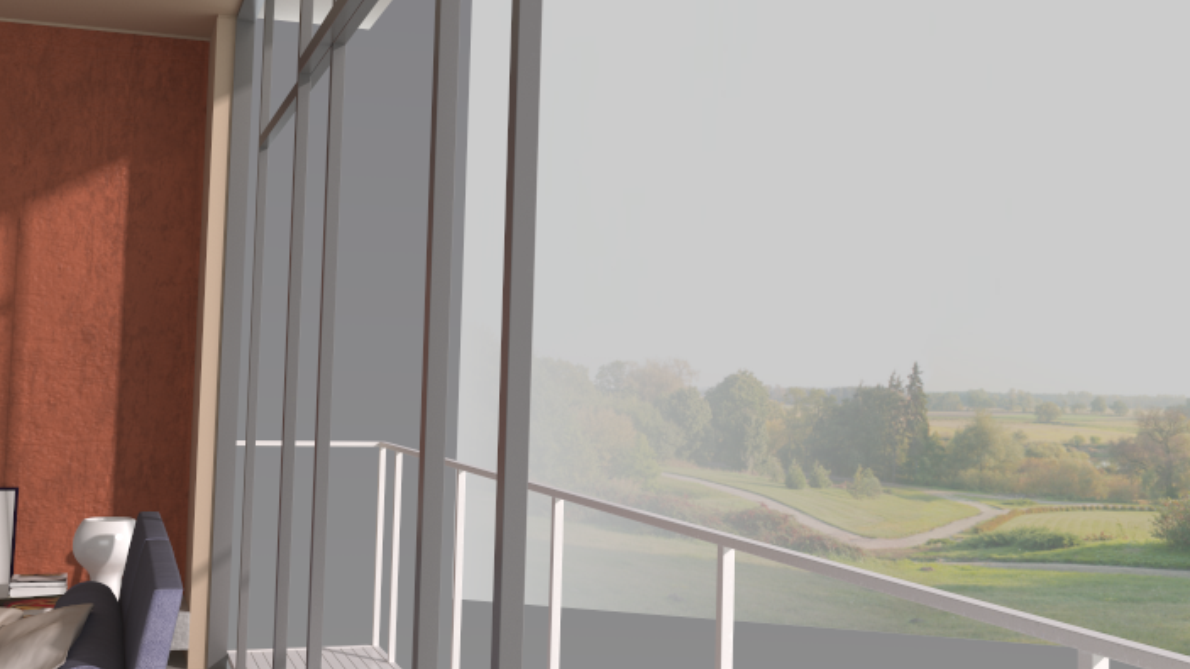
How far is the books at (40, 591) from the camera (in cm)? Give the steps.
Edges: (8, 591), (65, 590)
Real size ≈ 27.1 cm
Size in the image = √((65 − 8)² + (591 − 590)²) = 57 px
Focal length ≈ 1500 px
Depth = focal length × real size ÷ size in the image = 1500 × 27.1 ÷ 57 = 713.2 cm
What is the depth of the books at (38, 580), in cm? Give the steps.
Edges: (9, 578), (67, 582)
Real size ≈ 27.2 cm
Size in the image = √((67 − 9)² + (582 − 578)²) = 58 px
Depth = focal length × real size ÷ size in the image = 1500 × 27.2 ÷ 58 = 703.4 cm
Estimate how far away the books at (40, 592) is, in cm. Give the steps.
Edges: (9, 592), (65, 592)
Real size ≈ 26.4 cm
Size in the image = 65 − 9 = 56 px
Depth = focal length × real size ÷ size in the image = 1500 × 26.4 ÷ 56 = 707.1 cm
